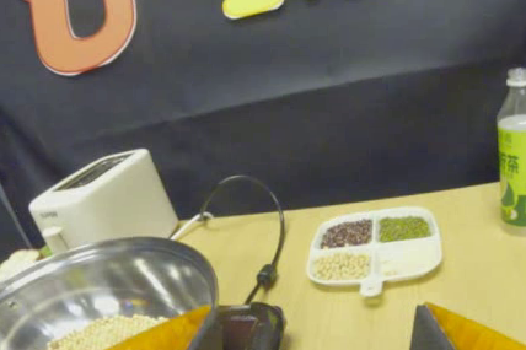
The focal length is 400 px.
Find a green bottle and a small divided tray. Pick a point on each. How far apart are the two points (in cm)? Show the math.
Green bottle: pixel (525, 117), depth ≈ 39.0 cm
Small divided tray: pixel (377, 260), depth ≈ 44.1 cm
Offset across the image ≈ 24.4 cm
Depth offset = 44.1 - 39.0 = 5.1 cm
Straight-line distance = sqrt(offset across the image^2 + depth offset^2) = sqrt(24.4^2 + 5.1^2) = 24.9 cm
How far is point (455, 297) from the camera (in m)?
0.359
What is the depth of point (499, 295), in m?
0.344
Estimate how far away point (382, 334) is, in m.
0.334
